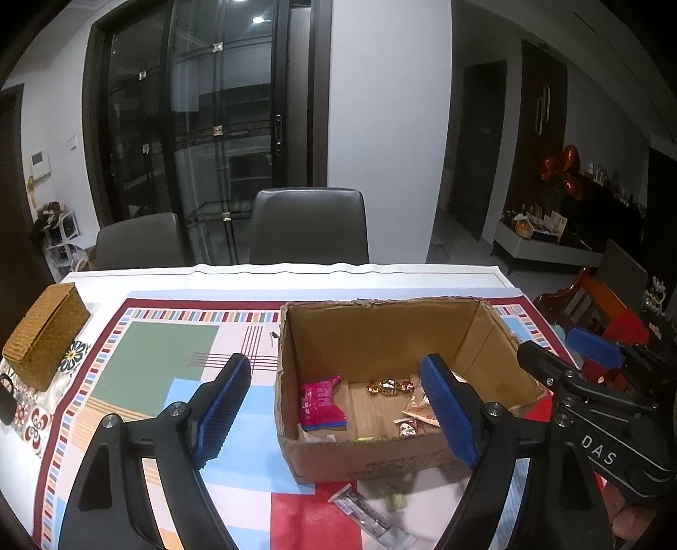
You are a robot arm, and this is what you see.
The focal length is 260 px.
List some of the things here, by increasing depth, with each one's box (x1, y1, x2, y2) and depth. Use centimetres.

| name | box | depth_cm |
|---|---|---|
| pink snack packet | [300, 375, 347, 431] | 27.6 |
| clear plastic packet | [402, 371, 467, 427] | 28.6 |
| cardboard box | [275, 298, 546, 483] | 29.5 |
| gold wrapped candy | [367, 379, 415, 396] | 32.8 |
| black leather chair | [94, 212, 191, 270] | 64.3 |
| black leather chair | [250, 188, 369, 265] | 82.2 |

